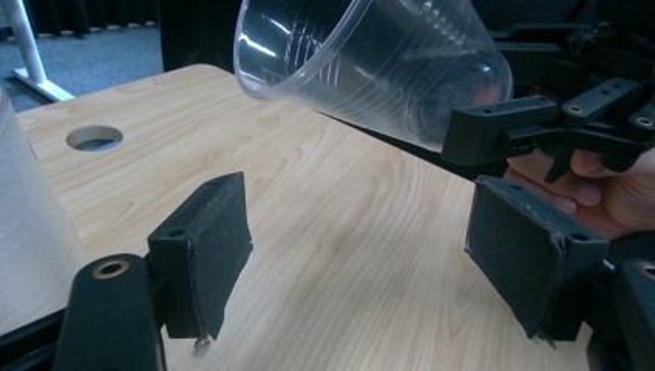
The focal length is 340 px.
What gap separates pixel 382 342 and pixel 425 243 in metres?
0.123

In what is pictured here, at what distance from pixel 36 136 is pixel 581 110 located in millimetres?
438

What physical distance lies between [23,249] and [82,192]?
24.6 centimetres

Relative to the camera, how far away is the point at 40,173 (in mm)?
91

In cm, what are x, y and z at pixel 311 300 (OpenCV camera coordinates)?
(-1.3, 8.8, 25.7)

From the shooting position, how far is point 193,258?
69mm

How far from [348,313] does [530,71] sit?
7.82 inches

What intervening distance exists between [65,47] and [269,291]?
2.232 meters

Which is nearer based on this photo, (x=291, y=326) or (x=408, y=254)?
(x=291, y=326)

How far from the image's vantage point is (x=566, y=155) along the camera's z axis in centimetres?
15.3

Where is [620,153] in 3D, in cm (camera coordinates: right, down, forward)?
(11.8, -1.3, 13.4)

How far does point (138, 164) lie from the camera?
1.089 ft

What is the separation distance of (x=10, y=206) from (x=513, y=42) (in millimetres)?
227

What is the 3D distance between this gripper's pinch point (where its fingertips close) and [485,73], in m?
0.084

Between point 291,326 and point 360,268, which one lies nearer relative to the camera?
point 291,326

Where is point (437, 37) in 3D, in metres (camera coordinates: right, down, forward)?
(0.036, -0.048, 0.108)

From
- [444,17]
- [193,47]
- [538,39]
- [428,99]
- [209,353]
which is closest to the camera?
[444,17]

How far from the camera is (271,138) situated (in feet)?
1.383

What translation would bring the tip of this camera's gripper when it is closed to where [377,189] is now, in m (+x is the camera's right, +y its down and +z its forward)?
(0.048, -0.004, 0.275)

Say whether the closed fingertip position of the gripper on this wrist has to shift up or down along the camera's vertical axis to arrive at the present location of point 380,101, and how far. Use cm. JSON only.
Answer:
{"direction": "up", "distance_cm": 4.0}

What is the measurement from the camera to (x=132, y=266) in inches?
2.66

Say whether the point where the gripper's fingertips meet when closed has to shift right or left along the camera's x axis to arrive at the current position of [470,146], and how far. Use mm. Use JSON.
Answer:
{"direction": "right", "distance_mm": 44}

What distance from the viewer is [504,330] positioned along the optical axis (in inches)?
10.81

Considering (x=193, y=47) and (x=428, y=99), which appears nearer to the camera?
(x=428, y=99)

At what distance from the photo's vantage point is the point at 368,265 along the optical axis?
0.297 metres

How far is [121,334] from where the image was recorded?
0.169ft

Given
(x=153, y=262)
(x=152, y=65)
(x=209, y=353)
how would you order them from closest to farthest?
(x=153, y=262) < (x=209, y=353) < (x=152, y=65)
